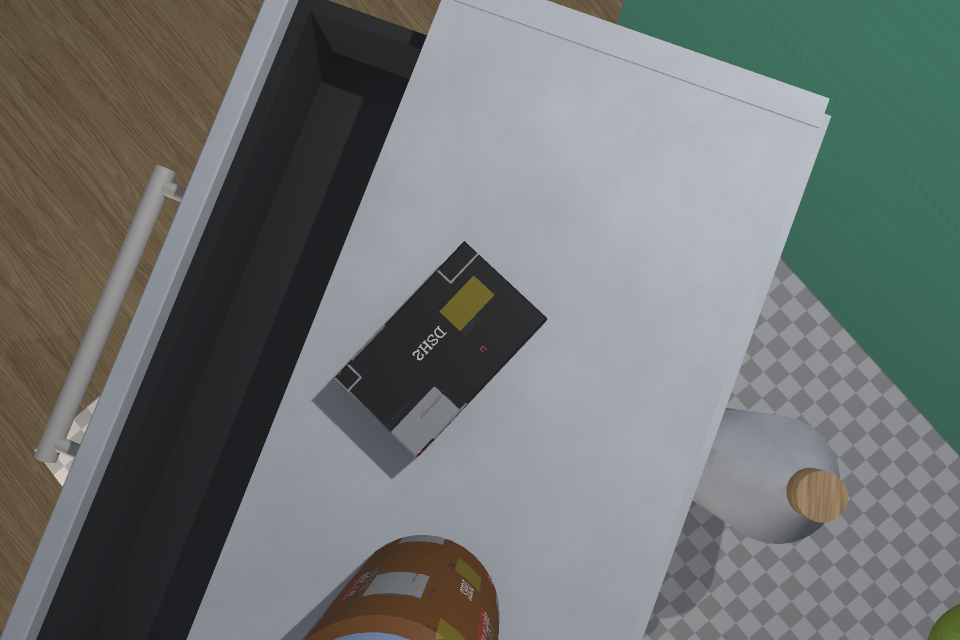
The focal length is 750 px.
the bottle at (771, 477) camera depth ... 47.6 centimetres.
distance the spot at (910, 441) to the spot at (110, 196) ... 163.1 centimetres.
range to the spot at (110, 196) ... 170.2 centimetres.
